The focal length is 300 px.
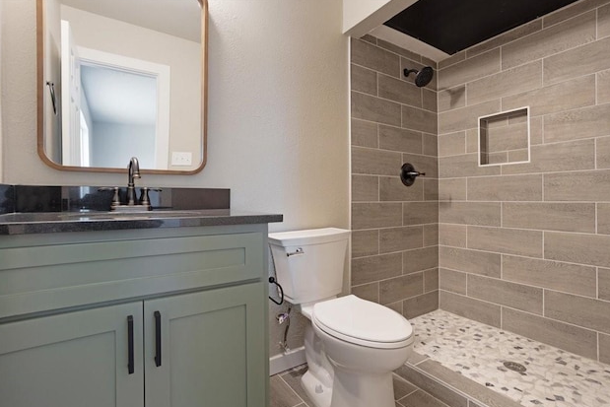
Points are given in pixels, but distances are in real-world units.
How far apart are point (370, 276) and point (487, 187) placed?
1118 millimetres

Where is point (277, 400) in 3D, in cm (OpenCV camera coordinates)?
(-14, 100, 154)

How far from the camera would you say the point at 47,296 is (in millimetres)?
784

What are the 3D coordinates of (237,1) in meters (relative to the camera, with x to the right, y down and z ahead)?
(-0.36, -1.08, 1.64)

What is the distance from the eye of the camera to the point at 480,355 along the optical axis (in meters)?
1.82

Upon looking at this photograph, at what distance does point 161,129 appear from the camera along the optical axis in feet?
4.82

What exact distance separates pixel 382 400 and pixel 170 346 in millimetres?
904

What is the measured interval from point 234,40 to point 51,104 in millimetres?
885

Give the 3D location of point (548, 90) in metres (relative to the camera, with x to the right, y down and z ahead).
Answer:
(1.58, -0.74, 1.98)

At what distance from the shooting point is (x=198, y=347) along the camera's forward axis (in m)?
0.99

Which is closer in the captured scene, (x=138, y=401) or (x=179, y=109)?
(x=138, y=401)

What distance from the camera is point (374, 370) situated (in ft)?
3.90

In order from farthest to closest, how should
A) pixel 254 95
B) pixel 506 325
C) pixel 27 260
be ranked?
pixel 506 325 → pixel 254 95 → pixel 27 260

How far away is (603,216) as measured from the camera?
176cm

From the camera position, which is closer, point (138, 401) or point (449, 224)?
point (138, 401)

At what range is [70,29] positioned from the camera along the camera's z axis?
129 cm

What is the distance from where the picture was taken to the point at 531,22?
2.05 meters

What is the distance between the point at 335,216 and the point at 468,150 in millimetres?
1263

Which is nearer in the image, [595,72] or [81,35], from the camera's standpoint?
[81,35]

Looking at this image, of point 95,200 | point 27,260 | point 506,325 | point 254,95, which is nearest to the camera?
point 27,260

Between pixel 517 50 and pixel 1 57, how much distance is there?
2851mm

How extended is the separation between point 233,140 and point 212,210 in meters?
0.40

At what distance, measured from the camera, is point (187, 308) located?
0.97 m
